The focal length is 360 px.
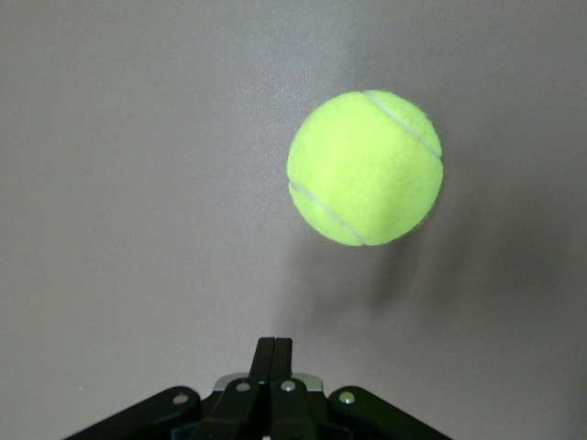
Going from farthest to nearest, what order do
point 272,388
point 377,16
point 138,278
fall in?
point 138,278, point 377,16, point 272,388

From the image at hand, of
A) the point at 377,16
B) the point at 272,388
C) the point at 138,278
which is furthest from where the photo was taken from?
the point at 138,278

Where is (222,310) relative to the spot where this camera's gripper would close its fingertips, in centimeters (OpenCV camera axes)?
(-3.2, -1.3, 3.8)

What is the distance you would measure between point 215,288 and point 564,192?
18.1cm

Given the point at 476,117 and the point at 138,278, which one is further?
the point at 138,278

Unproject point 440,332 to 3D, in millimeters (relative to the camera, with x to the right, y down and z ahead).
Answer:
(75, 56, 184)

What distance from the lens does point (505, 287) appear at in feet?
0.571

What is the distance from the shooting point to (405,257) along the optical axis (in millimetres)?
180

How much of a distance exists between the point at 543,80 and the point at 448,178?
0.185ft

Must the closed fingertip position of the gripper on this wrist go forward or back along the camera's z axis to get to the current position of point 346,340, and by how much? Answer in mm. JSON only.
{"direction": "forward", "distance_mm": 29}

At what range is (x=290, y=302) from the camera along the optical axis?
195 mm

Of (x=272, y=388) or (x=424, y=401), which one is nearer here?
(x=272, y=388)

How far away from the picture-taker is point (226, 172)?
18.7 cm

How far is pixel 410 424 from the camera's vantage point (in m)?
0.096

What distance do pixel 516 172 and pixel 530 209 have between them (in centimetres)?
1.9

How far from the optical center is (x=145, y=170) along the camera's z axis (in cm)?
19.4

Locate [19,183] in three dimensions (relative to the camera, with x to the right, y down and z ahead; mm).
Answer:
(-164, -24, 209)

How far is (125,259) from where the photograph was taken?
20.7 centimetres

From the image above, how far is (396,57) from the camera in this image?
0.535 ft

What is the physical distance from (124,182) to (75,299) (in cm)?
8.3

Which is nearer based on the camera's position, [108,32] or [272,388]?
[272,388]

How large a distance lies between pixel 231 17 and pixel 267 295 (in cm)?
14.3

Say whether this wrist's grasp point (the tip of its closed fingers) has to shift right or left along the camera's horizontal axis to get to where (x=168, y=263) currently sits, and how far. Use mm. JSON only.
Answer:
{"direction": "left", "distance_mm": 63}

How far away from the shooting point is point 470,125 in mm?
163

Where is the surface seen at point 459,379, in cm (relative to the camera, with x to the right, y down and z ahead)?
(8.6, 8.3, 18.7)

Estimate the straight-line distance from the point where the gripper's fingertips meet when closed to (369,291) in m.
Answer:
0.060

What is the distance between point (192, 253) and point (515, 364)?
18.1 cm
